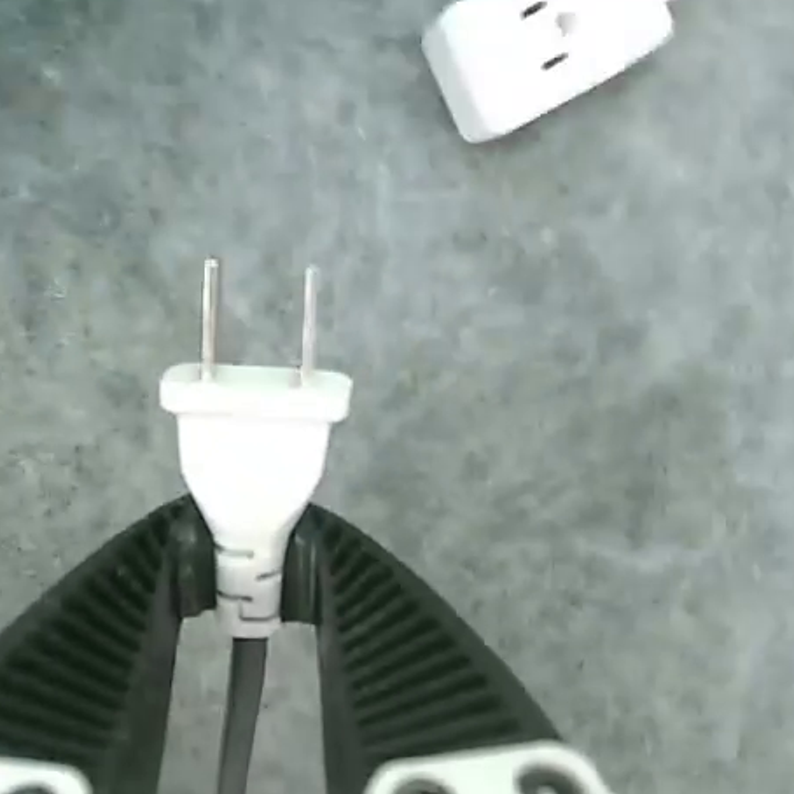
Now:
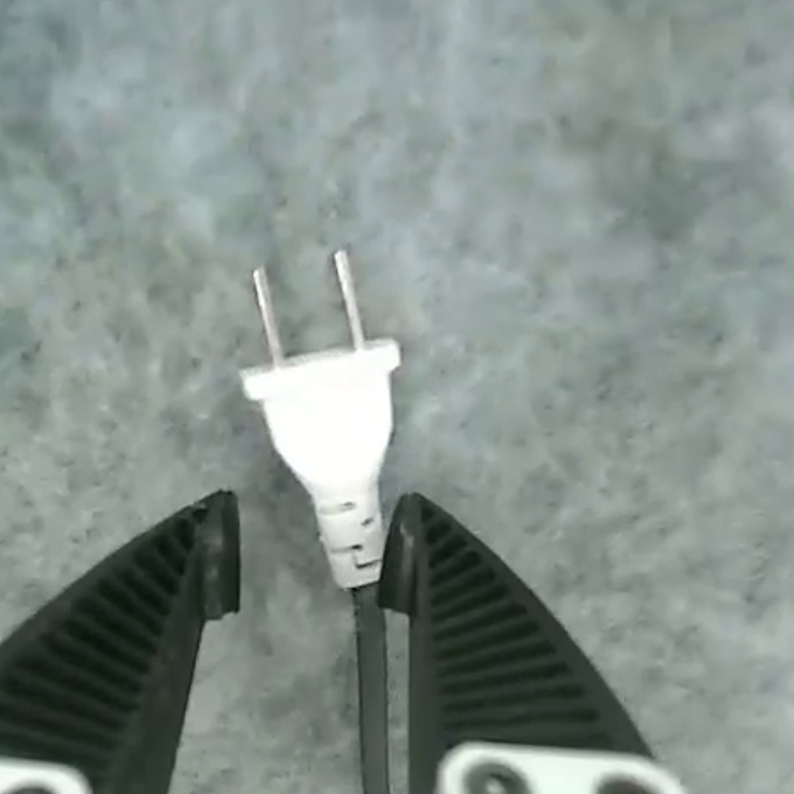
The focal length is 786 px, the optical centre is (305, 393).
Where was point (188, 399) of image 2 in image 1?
hidden
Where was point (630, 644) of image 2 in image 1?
[550, 575]
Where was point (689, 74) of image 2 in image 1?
[527, 202]
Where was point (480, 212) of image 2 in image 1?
[411, 293]
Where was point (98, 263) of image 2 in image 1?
[181, 342]
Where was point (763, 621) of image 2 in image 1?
[640, 553]
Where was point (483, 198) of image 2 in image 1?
[412, 284]
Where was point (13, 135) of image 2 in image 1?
[129, 271]
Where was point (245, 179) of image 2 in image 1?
[267, 285]
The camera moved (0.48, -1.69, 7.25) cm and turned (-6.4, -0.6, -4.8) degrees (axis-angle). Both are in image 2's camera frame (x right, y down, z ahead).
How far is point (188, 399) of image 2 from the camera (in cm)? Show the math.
In image 1: hidden, so can't triangulate
Estimated depth ≈ 12.7 cm
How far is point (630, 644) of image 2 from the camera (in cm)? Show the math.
In image 1: (550, 575)
Lens distortion: small
Corrected for the turn = (550, 575) rotated by (6.4, 0.6, 4.8) degrees = (542, 505)
Parallax in y = 505 - 644 = -139 px
Pixels from centre = 505 - 393 = 112 px
Depth = (focal length · move down - pixels from centre · move ahead) / parallax = (786 · (-1.69) - 112 · 7.25) / (-139) = (-1328.34 - 812) / (-139) = -2140.34 / (-139) = 15.4 cm
